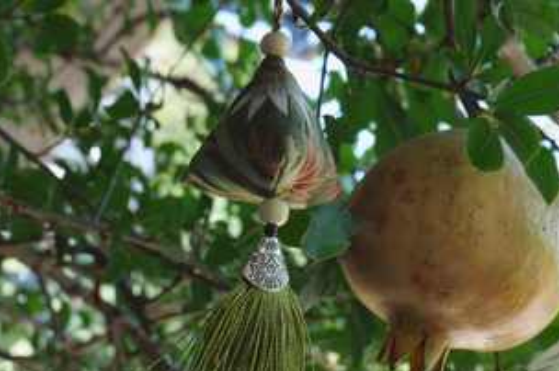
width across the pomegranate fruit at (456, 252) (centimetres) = 8.4
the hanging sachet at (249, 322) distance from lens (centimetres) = 61.1
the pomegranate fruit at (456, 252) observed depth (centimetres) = 59.2
